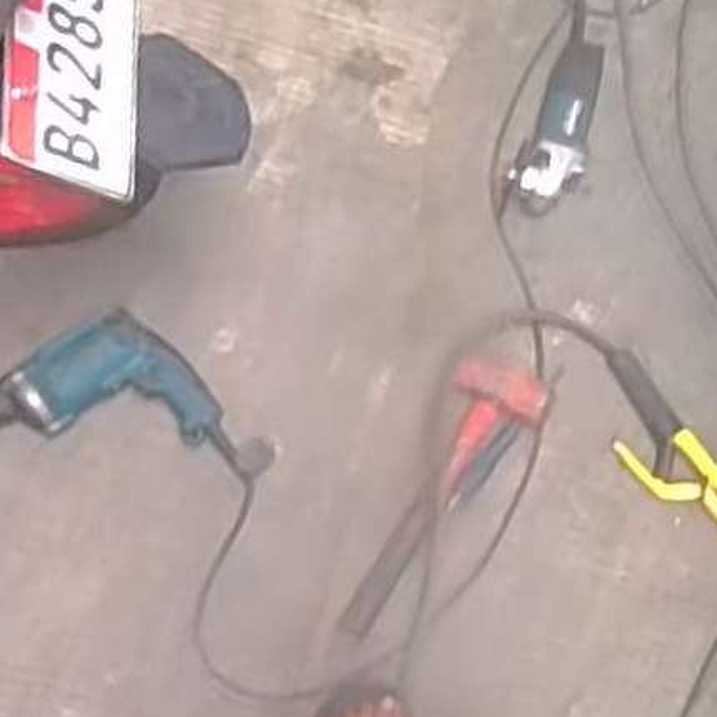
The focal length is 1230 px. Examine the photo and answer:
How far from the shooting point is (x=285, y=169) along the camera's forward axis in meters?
1.619

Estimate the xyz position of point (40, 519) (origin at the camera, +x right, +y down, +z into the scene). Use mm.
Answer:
(-369, 188, 1453)

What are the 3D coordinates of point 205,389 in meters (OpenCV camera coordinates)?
(-0.181, 0.038, 1.486)

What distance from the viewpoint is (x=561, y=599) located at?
1384 mm

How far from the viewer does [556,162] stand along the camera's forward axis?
59.96 inches

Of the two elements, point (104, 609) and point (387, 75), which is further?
point (387, 75)

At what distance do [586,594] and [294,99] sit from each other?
753 millimetres

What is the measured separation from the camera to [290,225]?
1583mm

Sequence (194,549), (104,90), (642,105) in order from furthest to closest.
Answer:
(642,105)
(194,549)
(104,90)

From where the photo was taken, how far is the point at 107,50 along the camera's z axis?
112.1cm

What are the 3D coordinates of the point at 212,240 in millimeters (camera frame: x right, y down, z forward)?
(-181, -145, 1572)

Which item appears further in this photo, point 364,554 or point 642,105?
point 642,105

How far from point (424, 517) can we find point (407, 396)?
0.515ft

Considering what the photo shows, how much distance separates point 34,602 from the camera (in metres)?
1.422

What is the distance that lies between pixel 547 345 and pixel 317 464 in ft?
1.030

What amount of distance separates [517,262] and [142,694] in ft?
2.248

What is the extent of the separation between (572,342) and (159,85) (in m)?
0.580

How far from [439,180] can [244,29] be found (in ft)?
1.157

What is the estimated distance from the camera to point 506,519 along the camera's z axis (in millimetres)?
1417

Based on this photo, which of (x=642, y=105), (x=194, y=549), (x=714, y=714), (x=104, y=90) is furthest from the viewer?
(x=642, y=105)

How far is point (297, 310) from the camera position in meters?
1.548

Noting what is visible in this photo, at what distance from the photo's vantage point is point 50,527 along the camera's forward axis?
1448mm
